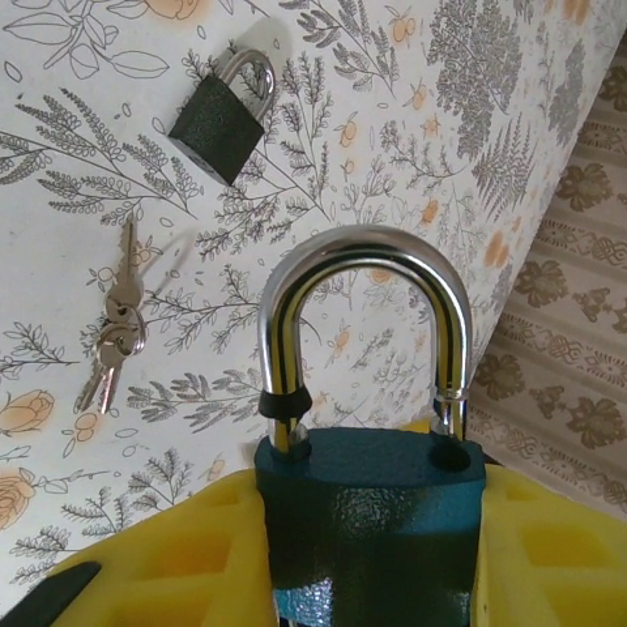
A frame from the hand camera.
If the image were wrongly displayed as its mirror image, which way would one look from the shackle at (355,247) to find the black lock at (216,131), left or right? right
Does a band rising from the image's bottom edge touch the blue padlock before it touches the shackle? yes
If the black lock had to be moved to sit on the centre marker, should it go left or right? right
